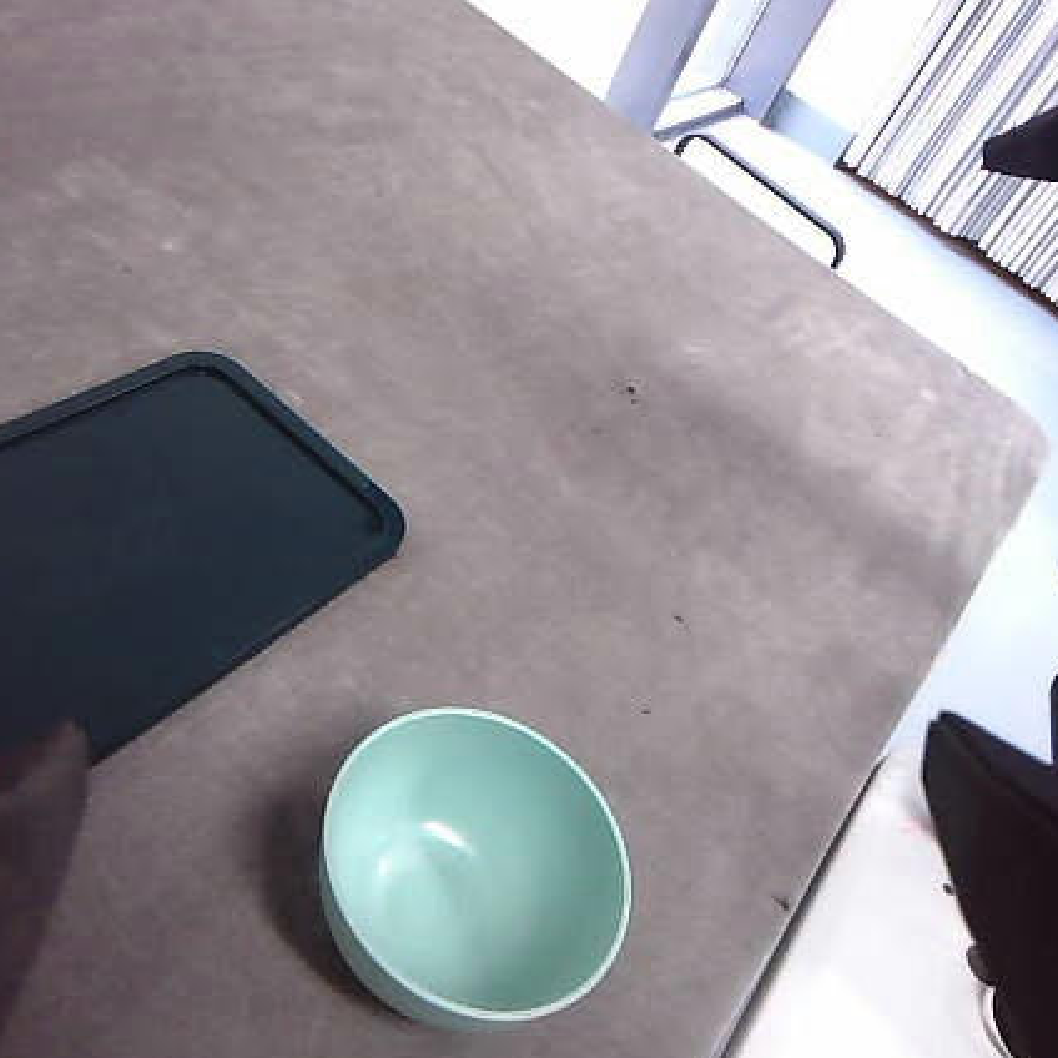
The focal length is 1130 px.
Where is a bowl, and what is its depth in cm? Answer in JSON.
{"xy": [472, 869], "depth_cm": 46.8}
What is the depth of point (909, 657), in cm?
68.6
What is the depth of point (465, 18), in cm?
111.5
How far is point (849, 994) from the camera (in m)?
0.506
